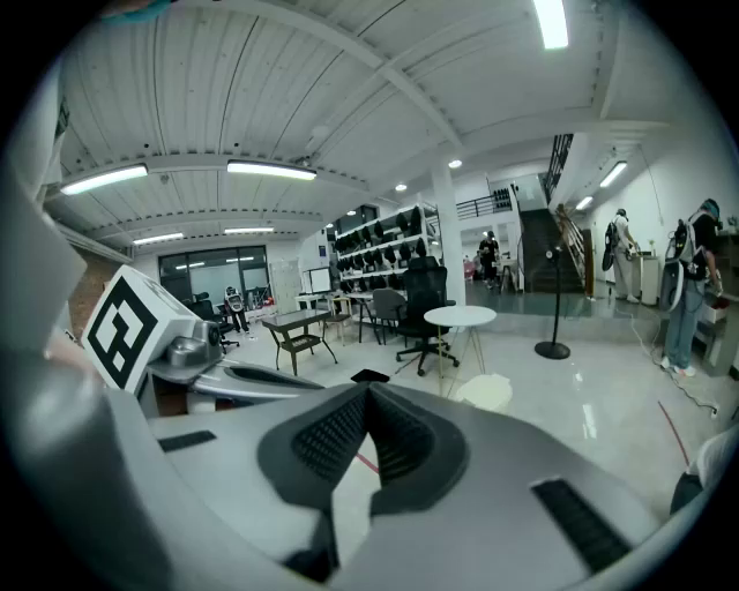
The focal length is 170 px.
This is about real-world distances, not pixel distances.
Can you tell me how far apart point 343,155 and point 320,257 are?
12.919 ft

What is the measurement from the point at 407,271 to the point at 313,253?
4495mm

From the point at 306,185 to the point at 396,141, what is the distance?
69.93 inches

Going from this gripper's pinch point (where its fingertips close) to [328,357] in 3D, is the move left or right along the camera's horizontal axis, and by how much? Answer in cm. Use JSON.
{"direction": "left", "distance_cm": 57.1}

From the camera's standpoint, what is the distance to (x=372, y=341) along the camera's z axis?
252.8 centimetres

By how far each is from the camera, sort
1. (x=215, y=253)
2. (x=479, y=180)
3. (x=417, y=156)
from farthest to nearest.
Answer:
(x=479, y=180) → (x=215, y=253) → (x=417, y=156)

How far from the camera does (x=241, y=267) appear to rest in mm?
4487

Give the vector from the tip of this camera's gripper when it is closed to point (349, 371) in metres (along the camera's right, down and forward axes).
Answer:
(-0.251, 0.748, 1.666)

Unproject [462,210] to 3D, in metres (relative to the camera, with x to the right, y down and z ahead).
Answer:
(3.934, -3.795, 6.780)

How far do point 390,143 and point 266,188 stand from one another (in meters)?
2.278

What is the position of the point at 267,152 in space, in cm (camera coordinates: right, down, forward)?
(-142.3, -192.7, 173.1)

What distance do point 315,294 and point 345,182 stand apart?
2065 mm

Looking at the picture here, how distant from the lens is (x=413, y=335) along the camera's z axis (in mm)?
1548

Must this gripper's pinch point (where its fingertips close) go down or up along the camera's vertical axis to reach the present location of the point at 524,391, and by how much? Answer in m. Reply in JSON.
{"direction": "down", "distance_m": 0.694}

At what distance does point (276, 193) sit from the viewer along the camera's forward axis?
9.283 feet

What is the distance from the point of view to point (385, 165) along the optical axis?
8.345ft

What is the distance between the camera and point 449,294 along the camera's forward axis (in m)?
2.408

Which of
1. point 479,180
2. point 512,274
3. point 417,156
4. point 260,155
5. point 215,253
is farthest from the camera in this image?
point 479,180

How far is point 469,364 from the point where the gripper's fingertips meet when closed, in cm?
186.6

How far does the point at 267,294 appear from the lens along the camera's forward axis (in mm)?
4998

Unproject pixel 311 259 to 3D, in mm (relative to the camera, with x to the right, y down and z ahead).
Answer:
(-2076, -1243, 5568)

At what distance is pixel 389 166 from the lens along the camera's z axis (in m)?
2.583

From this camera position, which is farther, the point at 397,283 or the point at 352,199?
the point at 352,199

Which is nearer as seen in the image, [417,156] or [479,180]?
[417,156]

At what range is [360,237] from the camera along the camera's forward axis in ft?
9.278

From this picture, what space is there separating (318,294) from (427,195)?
603.6 cm

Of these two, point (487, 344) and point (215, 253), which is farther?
point (215, 253)
